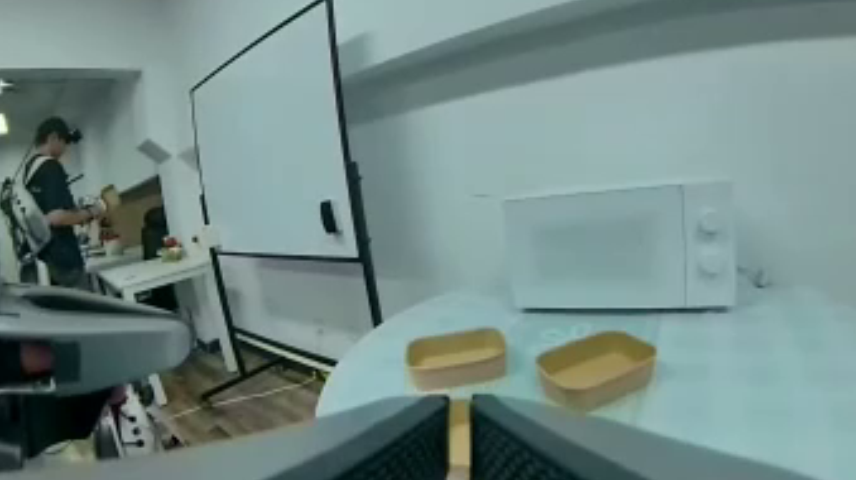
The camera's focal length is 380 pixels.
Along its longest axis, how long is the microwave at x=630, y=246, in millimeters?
Somewhere around 444 mm.
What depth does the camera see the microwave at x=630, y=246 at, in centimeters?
70.0 cm or so.
